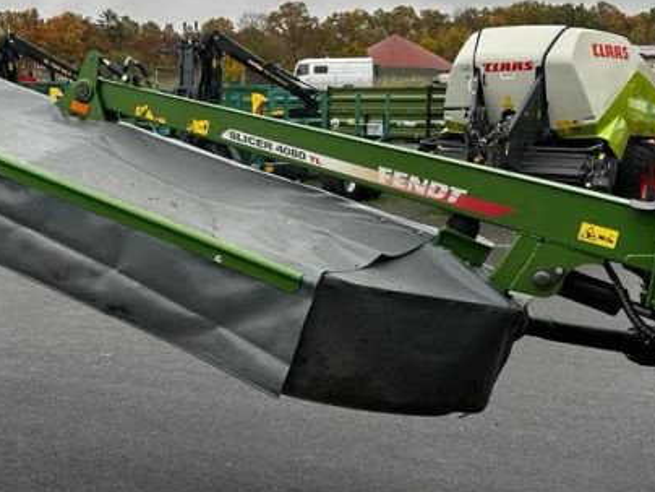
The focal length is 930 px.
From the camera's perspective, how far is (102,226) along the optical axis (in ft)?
9.08

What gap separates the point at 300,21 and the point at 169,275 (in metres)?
75.1

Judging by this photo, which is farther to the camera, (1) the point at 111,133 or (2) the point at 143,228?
(1) the point at 111,133

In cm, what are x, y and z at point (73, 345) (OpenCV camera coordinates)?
(-152, 60, 550)

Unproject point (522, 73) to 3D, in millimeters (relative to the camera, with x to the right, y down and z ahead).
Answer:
(2206, -1973, 10981)

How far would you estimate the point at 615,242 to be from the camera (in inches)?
114

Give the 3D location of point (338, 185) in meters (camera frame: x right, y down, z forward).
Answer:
(0.13, -0.79, 12.36)

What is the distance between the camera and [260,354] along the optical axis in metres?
2.68

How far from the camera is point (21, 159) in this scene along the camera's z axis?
2979 mm

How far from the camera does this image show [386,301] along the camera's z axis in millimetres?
2682

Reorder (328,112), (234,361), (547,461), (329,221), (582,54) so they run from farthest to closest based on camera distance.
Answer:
1. (328,112)
2. (582,54)
3. (547,461)
4. (329,221)
5. (234,361)

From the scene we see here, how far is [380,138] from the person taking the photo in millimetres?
13940

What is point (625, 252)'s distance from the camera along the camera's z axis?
289 cm

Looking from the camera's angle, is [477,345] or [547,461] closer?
[477,345]

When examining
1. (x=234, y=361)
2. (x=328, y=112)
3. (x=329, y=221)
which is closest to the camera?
(x=234, y=361)

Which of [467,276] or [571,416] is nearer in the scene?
[467,276]

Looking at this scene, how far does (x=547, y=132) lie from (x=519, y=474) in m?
7.74

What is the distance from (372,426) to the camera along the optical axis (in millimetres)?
4436

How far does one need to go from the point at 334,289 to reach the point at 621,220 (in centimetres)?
89

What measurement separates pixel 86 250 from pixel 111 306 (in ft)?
0.60

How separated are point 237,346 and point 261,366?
0.30 feet

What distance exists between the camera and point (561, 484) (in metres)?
3.94

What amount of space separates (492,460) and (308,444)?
0.77 meters
